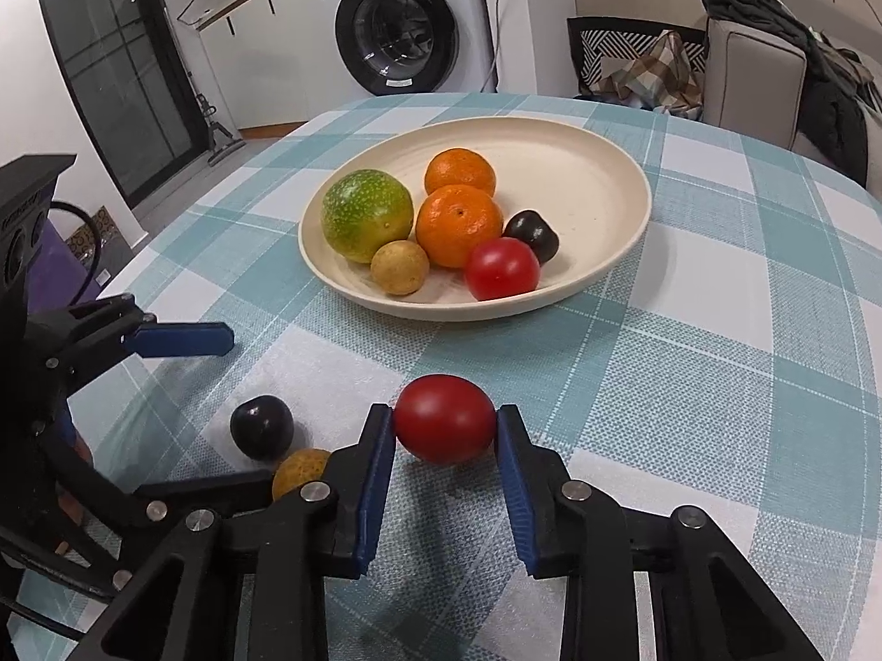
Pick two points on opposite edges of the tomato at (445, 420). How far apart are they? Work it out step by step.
Actual size ≈ 2.8 cm
Edges: (445, 374), (445, 465)
Size in pixels = 465 − 374 = 91 px
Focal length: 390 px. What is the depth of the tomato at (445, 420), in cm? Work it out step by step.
Distance = focal length × actual size ÷ size in pixels = 390 × 2.8 ÷ 91 = 12.0 cm
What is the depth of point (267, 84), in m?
1.832
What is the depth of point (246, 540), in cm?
6.4
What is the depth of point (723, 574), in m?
0.047
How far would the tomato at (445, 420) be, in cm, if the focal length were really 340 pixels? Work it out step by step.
Distance = focal length × actual size ÷ size in pixels = 340 × 2.8 ÷ 91 = 10.5 cm
